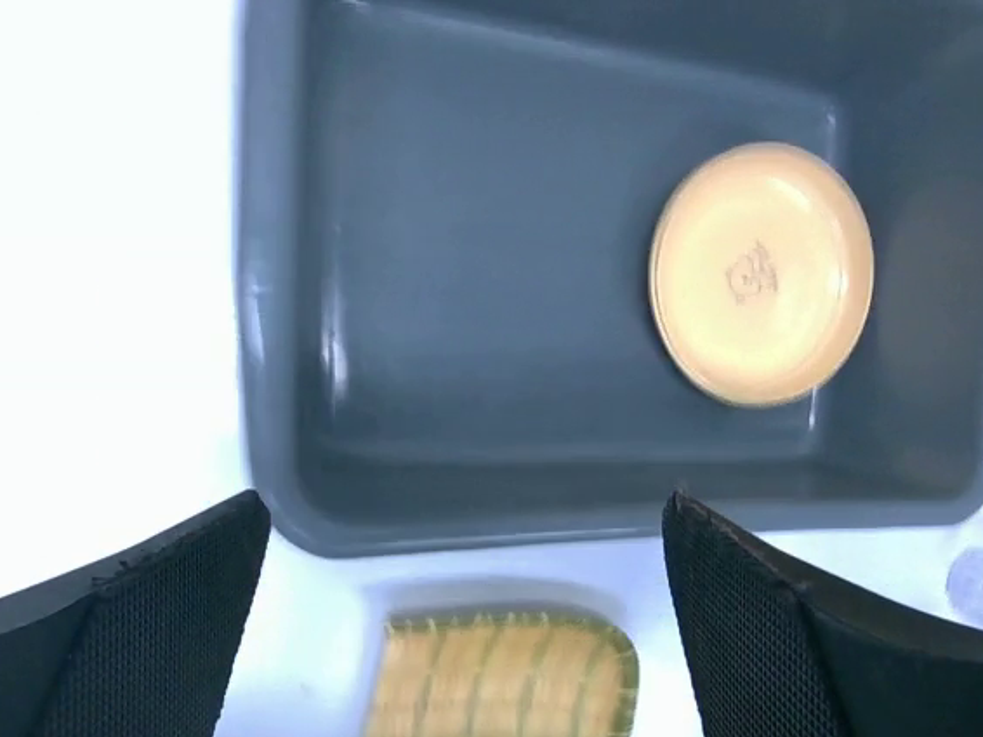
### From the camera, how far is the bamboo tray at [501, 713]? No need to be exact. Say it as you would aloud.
fifty-two centimetres

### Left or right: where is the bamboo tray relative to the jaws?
right

